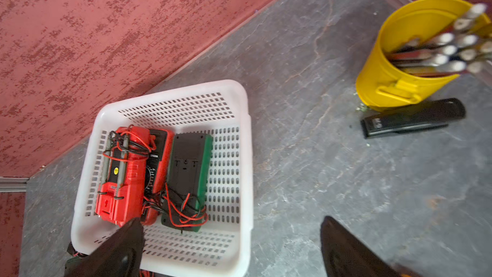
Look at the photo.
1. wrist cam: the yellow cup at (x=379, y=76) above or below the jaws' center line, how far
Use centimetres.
3 centimetres up.
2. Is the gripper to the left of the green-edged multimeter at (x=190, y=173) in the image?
No
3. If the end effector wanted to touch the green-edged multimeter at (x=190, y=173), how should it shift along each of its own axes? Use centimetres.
It's 8 centimetres to the left, 15 centimetres down and 21 centimetres forward.
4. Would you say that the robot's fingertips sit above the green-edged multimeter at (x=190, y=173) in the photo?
No.
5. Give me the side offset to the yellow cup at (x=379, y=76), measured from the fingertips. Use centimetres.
Should be 19 centimetres to the right.
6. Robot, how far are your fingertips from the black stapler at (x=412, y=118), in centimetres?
It's 29 centimetres.
